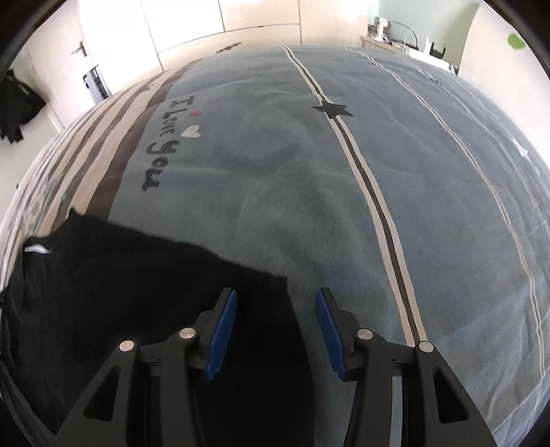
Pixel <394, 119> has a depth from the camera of 0.182 metres.
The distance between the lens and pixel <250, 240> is 0.131 metres.
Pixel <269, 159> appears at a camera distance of 0.161 metres.
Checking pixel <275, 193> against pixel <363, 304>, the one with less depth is pixel <363, 304>.
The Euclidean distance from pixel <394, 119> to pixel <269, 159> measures 0.156 metres.
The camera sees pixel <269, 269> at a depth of 0.121 metres.
